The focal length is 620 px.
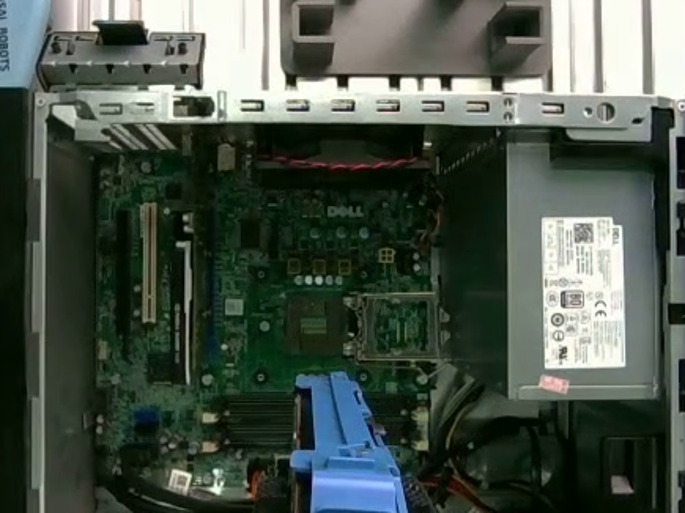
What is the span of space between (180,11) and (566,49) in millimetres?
299

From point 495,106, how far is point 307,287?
20.1 cm

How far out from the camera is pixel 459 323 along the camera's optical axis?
41.2 centimetres

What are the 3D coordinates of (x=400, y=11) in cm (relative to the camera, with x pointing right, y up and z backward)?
(4.4, 18.6, -47.6)

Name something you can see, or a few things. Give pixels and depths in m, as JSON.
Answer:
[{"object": "motherboard", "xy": [288, 298], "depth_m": 0.454}, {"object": "carrier", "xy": [350, 477], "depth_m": 0.131}, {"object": "power supply", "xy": [580, 291], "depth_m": 0.326}]

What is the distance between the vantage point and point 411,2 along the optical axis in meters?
0.477

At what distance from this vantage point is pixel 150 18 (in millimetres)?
463

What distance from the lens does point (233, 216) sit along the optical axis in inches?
17.79

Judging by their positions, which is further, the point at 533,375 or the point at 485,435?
the point at 485,435

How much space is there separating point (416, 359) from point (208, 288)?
0.157 m

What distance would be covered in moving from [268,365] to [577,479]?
9.47 inches

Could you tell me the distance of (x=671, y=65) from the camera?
49.8 centimetres

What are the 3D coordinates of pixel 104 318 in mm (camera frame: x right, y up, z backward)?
(-173, -45, -442)

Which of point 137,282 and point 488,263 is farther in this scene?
point 137,282

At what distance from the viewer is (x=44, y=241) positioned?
297 millimetres

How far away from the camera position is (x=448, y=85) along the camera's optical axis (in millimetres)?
488

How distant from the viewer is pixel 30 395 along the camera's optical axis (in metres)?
0.293

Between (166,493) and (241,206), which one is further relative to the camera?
(241,206)
